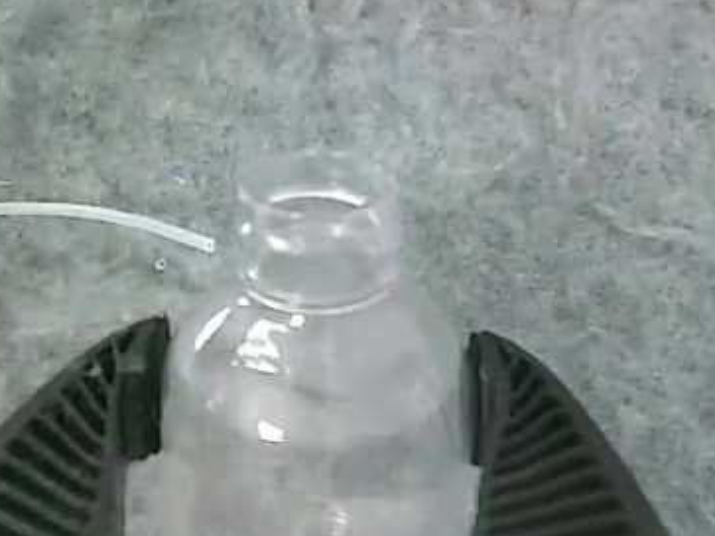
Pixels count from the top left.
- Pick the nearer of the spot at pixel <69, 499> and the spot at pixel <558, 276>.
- The spot at pixel <69, 499> is closer to the camera.
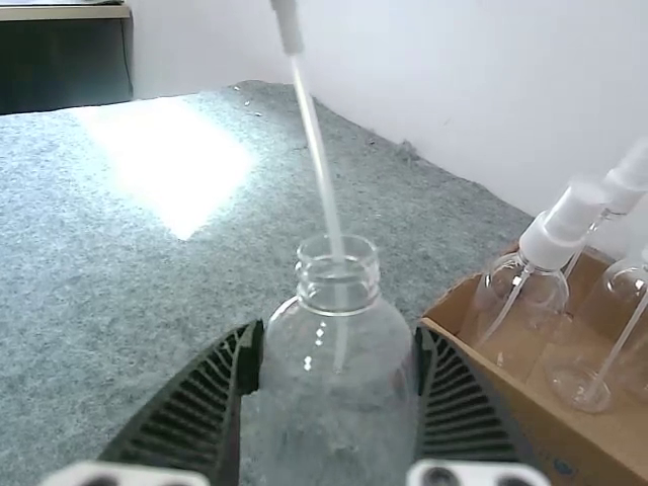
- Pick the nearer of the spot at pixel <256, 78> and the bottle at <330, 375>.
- The bottle at <330, 375> is closer to the camera.
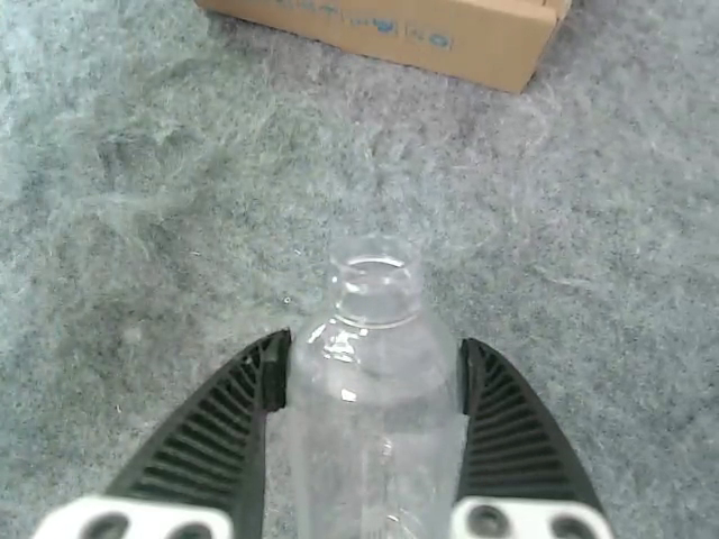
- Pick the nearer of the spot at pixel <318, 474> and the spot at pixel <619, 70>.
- The spot at pixel <318, 474> is closer to the camera.
